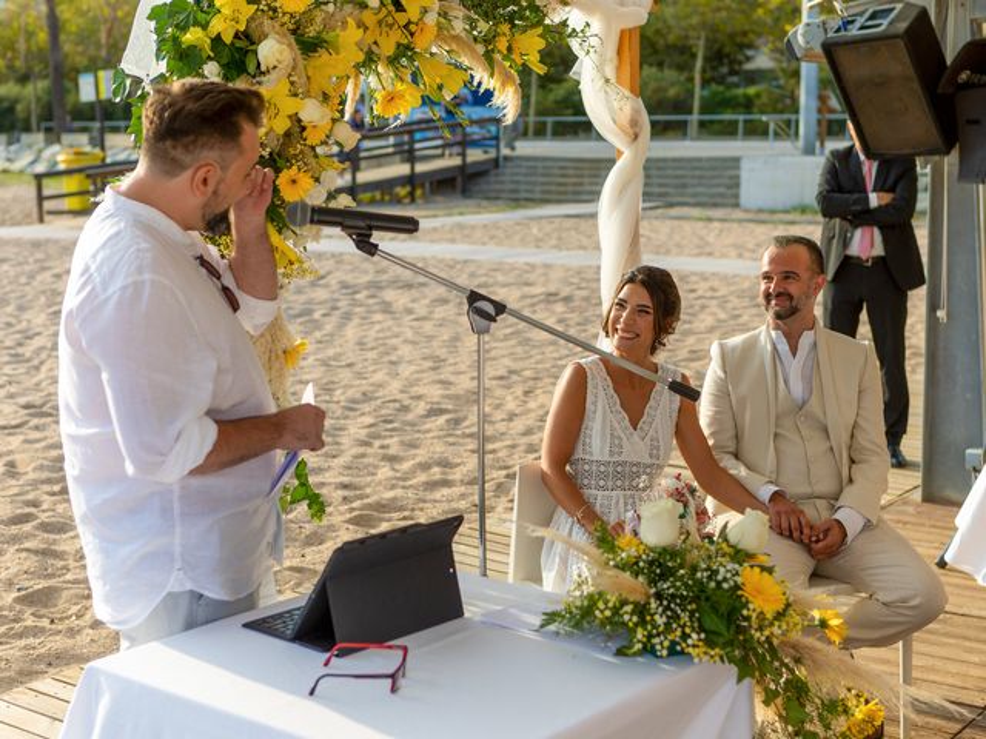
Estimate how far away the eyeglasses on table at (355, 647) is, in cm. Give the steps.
Opposite edges: (315, 676), (405, 673)
Actual size parallel to the image plane ≈ 15.9 cm
Size in pixels = sqrt((405 - 315)^2 + (676 - 673)^2) = 90 px
Focal length ≈ 1470 px
Distance = focal length * actual size / size in pixels = 1470 * 15.9 / 90 = 259.7 cm
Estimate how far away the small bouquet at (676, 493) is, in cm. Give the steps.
Opposite edges: (625, 517), (710, 517)
Actual size parallel to the image plane ≈ 22.4 cm
Size in pixels = 710 - 625 = 85 px
Distance = focal length * actual size / size in pixels = 1470 * 22.4 / 85 = 387.4 cm
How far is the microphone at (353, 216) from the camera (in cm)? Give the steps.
Opposite edges: (286, 213), (419, 226)
Actual size parallel to the image plane ≈ 27.7 cm
Size in pixels = sqrt((419 - 286)^2 + (226 - 213)^2) = 134 px
Distance = focal length * actual size / size in pixels = 1470 * 27.7 / 134 = 303.9 cm
